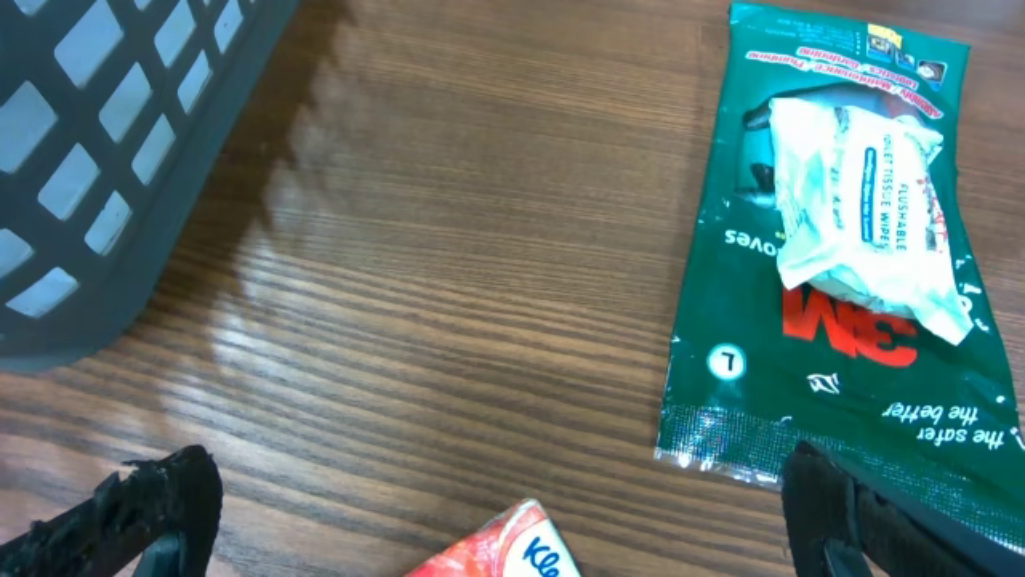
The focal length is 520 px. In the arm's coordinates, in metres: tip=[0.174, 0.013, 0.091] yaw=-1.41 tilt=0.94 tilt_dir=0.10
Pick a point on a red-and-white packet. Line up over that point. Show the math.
Red-and-white packet: at (518, 547)
Where the gripper would land: (485, 518)
Offset right in the image ~ 0.011 m
Offset up in the image ~ -0.010 m
Image right, in the arm's axes = (cos(yaw), sin(yaw)) = (cos(-1.41), sin(-1.41)) = (0.160, -0.987)
Image up, in the arm's axes = (-sin(yaw), cos(yaw)) = (0.987, 0.160)
Move = offset right * image right + offset up * image up = 0.011 * (0.160, -0.987) + (-0.010) * (0.987, 0.160) = (-0.008, -0.012) m
New position = tip + move = (0.174, 0.013) + (-0.008, -0.012) = (0.166, 0.001) m
Distance to move = sqrt((-0.008)**2 + (-0.012)**2) = 0.014 m
Lined up already (within 0.02 m)? 0.014 < 0.02, so yes
